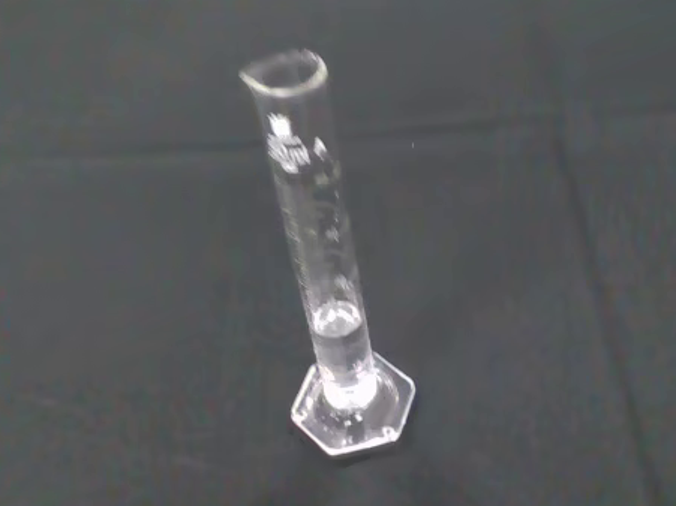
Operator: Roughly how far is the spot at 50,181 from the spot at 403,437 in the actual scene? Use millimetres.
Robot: 321
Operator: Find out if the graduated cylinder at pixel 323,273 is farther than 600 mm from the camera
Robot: no
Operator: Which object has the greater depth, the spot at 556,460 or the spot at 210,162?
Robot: spot at 210,162
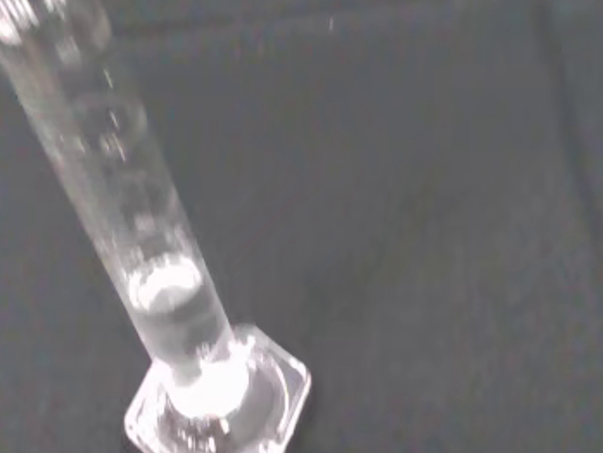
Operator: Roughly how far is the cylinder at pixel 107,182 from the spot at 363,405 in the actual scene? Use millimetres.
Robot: 124
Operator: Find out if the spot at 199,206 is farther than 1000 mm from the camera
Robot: no
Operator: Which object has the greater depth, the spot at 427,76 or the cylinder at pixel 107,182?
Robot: spot at 427,76
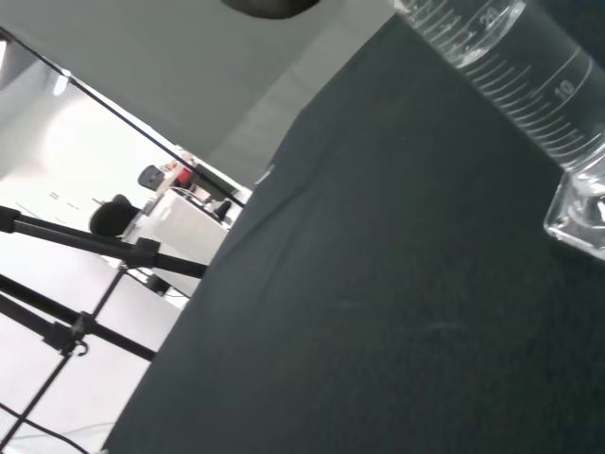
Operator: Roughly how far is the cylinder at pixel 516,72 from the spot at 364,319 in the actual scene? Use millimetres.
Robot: 148
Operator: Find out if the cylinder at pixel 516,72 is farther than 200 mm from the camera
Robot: no
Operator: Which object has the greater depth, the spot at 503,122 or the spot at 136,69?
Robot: spot at 136,69
